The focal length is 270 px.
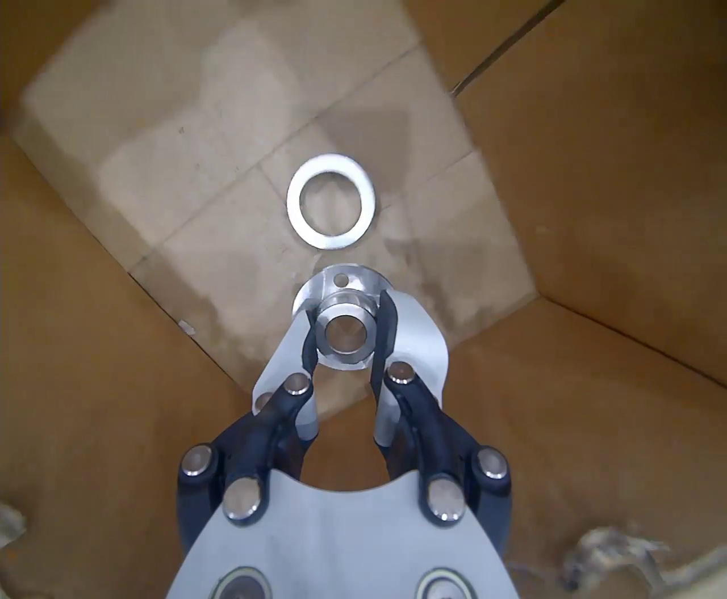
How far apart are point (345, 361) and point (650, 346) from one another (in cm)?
14.6

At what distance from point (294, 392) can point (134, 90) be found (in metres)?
0.189

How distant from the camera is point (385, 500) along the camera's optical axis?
0.059 m

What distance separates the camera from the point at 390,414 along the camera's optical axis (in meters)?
0.082

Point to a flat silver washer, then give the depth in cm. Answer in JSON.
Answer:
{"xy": [330, 202], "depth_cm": 17.0}

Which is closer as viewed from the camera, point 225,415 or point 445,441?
point 445,441

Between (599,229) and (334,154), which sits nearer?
(599,229)

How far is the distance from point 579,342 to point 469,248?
0.084 meters

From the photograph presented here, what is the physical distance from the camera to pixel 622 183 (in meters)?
0.088

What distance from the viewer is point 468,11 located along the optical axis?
0.098 meters

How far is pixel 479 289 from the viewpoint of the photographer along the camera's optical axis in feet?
0.646

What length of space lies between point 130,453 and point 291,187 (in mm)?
157

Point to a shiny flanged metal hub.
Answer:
[344,313]

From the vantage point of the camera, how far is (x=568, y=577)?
0.275ft

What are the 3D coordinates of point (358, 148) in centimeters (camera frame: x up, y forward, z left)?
(8.7, 15.9, 0.1)

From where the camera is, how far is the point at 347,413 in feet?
0.715

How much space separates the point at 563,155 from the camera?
4.09 inches

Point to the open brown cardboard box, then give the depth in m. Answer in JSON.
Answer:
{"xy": [625, 199], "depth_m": 0.090}

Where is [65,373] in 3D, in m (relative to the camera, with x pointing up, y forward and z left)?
(-0.034, 0.115, 0.132)

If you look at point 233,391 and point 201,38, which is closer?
point 201,38
